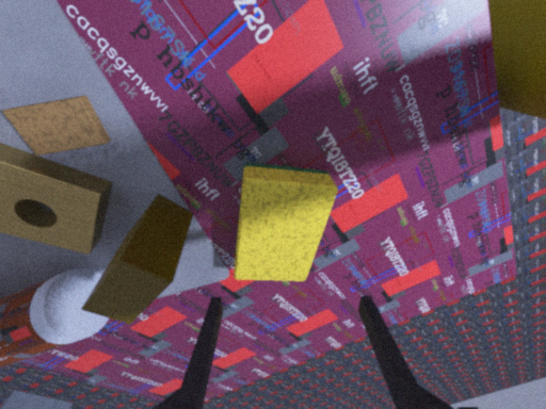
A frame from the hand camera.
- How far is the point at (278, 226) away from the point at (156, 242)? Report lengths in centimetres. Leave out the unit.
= 9.4
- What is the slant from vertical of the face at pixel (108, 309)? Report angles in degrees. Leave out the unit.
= 90
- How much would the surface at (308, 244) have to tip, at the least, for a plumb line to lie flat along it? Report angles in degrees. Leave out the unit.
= 90
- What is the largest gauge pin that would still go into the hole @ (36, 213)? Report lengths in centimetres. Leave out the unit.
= 2.7
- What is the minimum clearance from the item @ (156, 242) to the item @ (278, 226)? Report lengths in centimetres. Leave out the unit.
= 4.1
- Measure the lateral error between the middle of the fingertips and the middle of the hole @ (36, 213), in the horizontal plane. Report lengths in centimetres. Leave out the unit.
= 18.5
